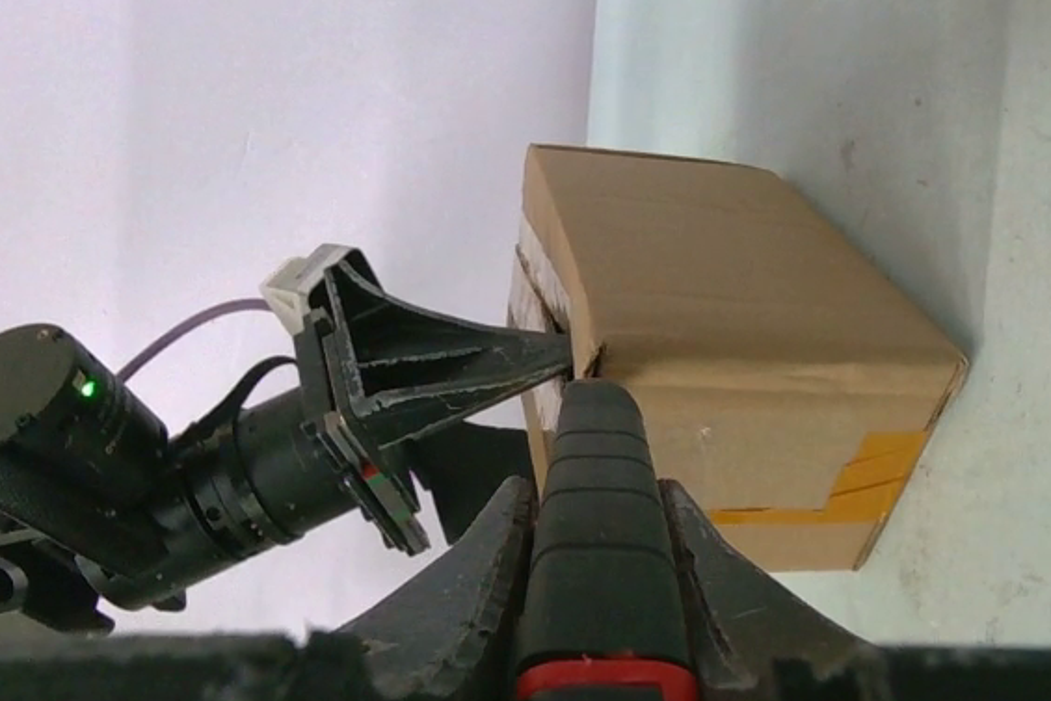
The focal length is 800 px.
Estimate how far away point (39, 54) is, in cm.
72.6
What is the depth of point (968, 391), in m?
0.247
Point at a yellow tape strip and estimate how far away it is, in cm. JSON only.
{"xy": [867, 486], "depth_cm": 27.1}
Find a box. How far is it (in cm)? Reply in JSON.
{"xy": [720, 304], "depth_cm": 25.3}
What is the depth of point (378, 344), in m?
0.313
